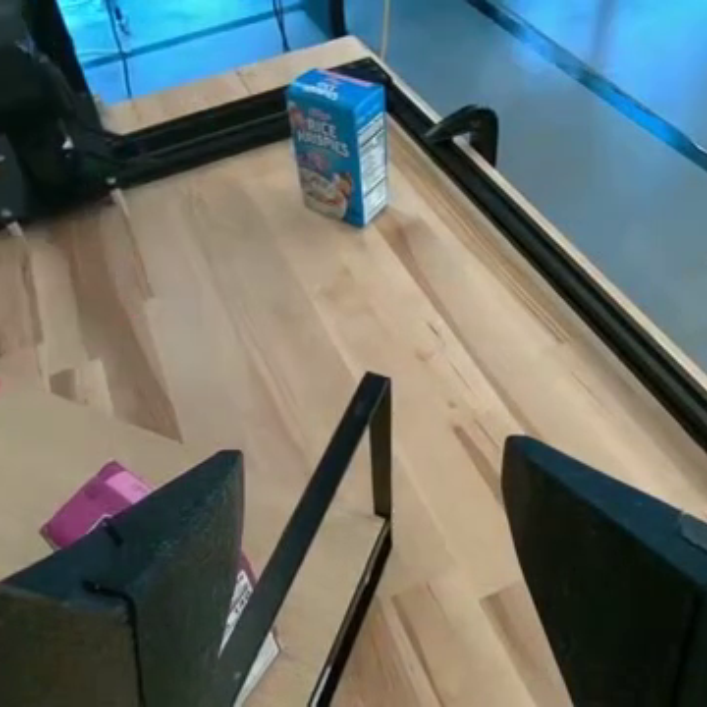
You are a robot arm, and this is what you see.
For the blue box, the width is 0.083 m.
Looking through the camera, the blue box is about 0.511 m away.
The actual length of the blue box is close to 0.124 m.
